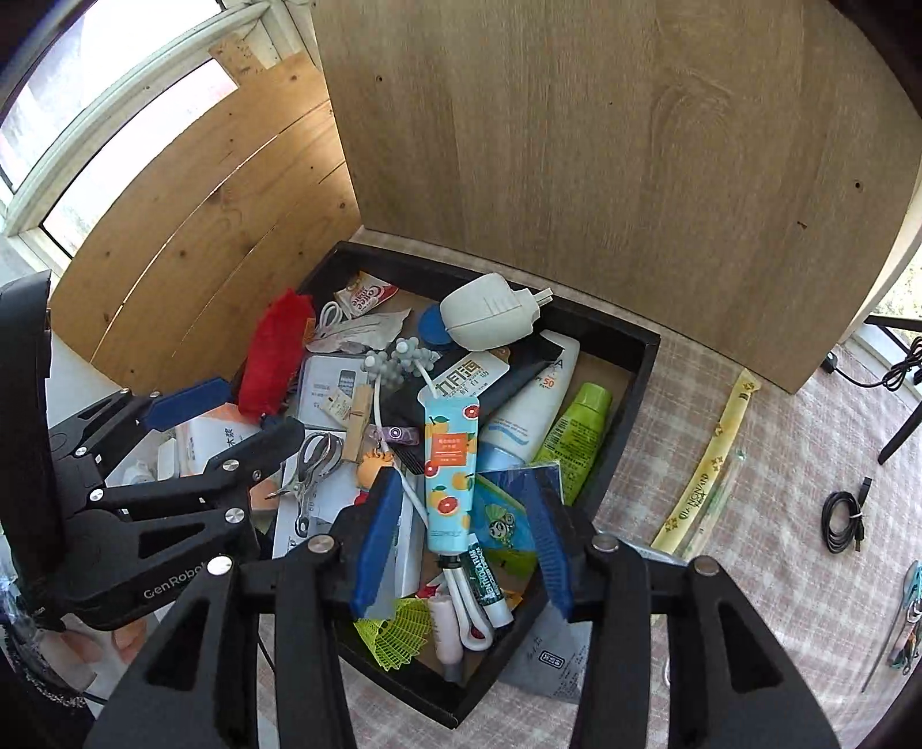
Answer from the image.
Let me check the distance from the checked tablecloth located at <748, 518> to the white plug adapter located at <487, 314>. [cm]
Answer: roughly 27.1 centimeters
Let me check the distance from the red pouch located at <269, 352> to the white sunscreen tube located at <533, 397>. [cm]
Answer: roughly 21.4 centimeters
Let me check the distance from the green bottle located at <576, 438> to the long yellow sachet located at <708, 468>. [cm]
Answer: roughly 11.6 centimeters
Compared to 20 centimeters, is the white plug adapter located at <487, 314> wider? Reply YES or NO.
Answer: NO
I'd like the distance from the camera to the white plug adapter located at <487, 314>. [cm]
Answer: I'd say 24.4 centimeters.
